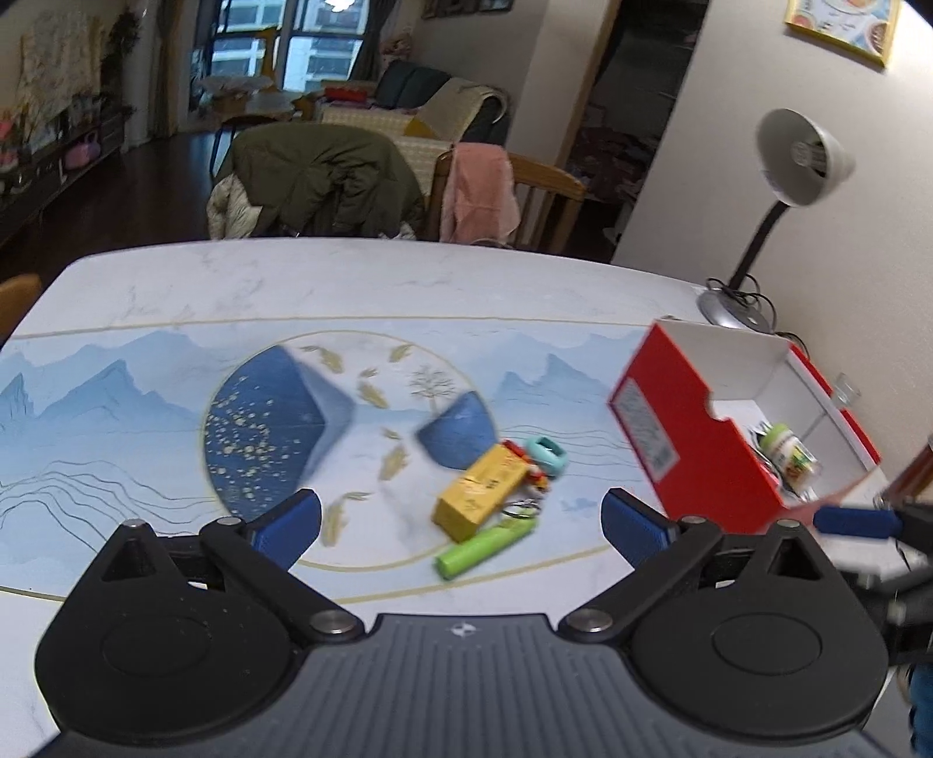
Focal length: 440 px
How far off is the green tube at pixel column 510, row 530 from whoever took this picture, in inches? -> About 11.8 inches.
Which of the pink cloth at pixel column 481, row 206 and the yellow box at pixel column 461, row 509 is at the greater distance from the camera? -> The pink cloth is more distant.
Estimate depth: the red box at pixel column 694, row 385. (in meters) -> The camera is 0.330 meters from the red box at pixel column 694, row 385.
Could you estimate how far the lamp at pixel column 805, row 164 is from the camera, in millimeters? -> I'd say 414 millimeters.
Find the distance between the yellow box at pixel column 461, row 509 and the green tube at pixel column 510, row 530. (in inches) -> The distance is about 1.7 inches.
